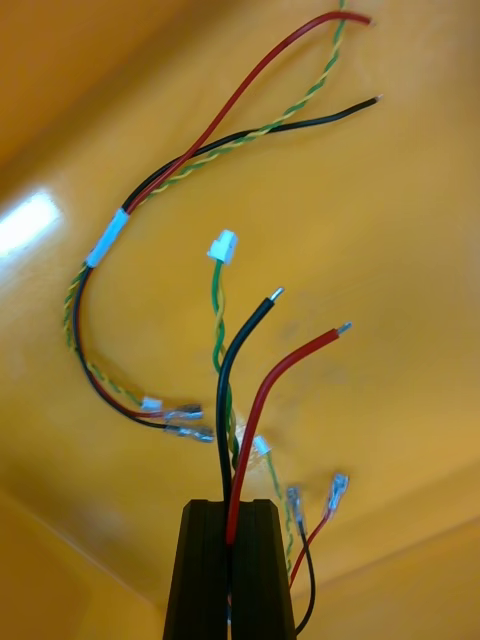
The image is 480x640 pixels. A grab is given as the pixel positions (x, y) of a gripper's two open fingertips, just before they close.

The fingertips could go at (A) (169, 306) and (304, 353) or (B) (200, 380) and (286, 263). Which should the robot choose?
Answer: B

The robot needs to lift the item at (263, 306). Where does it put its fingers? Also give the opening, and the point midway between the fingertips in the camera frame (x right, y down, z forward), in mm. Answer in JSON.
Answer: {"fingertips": [[176, 363], [311, 280]], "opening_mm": 58, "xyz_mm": [3, 1, 140]}

